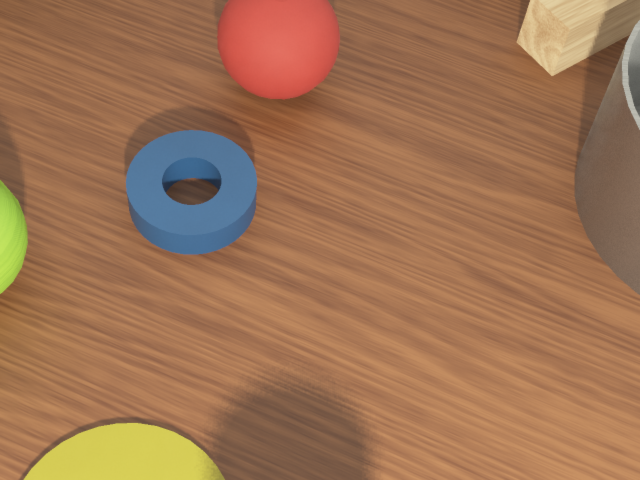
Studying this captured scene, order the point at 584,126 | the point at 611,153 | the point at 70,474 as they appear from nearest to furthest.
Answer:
the point at 70,474 → the point at 611,153 → the point at 584,126

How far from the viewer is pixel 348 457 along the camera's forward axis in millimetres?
496

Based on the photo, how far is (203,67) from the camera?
0.626m

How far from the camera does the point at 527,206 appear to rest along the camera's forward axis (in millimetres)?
586

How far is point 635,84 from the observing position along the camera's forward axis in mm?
605

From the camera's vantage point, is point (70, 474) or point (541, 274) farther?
point (541, 274)

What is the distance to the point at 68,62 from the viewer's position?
2.035 ft

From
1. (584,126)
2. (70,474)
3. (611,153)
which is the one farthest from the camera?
(584,126)

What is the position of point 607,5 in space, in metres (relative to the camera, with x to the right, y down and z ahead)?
(0.174, -0.142, 0.623)

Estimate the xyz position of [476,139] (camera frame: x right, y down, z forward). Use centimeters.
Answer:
(9.3, -6.0, 61.1)

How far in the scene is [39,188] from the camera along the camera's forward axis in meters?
0.568

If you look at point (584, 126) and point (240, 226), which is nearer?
point (240, 226)

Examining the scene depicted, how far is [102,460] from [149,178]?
15.5 centimetres

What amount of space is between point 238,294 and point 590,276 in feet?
0.632

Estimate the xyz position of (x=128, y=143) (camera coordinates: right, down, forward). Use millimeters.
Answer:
(-110, -55, 590)

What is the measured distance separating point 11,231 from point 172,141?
4.44 inches

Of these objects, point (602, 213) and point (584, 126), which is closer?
point (602, 213)

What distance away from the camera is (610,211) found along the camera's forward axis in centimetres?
54.6

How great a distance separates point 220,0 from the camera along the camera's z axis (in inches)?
25.93

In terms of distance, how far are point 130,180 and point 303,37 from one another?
0.405 ft

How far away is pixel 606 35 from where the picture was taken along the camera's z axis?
2.125ft

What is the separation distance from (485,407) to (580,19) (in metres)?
0.249

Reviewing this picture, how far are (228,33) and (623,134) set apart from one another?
22.1 cm
